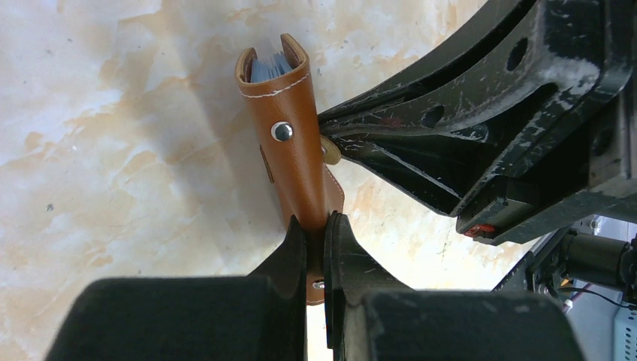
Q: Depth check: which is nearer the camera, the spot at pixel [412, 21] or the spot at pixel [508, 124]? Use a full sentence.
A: In the depth comparison of the spot at pixel [412, 21] and the spot at pixel [508, 124], the closer one is the spot at pixel [508, 124].
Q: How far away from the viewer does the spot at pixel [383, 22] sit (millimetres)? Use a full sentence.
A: The camera sees the spot at pixel [383, 22] at a depth of 214 mm.
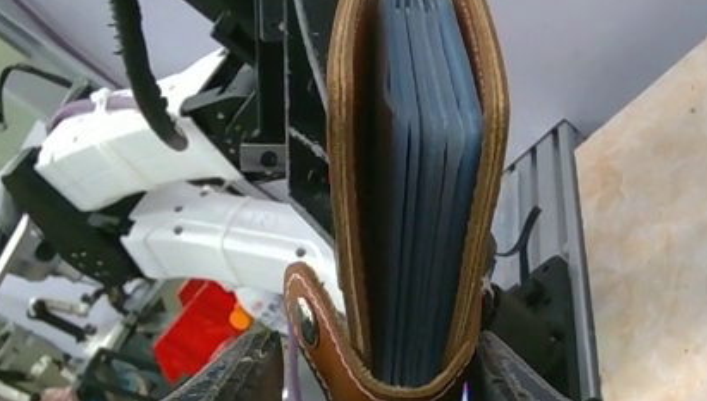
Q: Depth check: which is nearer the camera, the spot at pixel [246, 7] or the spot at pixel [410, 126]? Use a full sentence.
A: In the depth comparison of the spot at pixel [246, 7] and the spot at pixel [410, 126], the closer one is the spot at pixel [410, 126].
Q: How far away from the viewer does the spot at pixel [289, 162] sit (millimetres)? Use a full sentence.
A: The camera sees the spot at pixel [289, 162] at a depth of 252 mm.
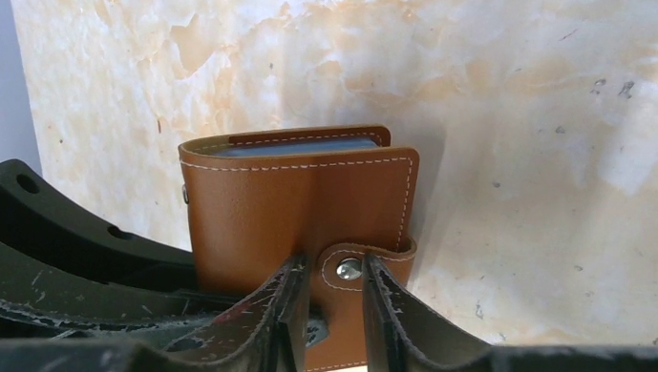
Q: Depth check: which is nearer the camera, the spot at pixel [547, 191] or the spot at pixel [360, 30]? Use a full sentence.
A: In the depth comparison of the spot at pixel [547, 191] and the spot at pixel [360, 30], the closer one is the spot at pixel [547, 191].
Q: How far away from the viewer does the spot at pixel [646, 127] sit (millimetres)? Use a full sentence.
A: The camera sees the spot at pixel [646, 127] at a depth of 107 mm.
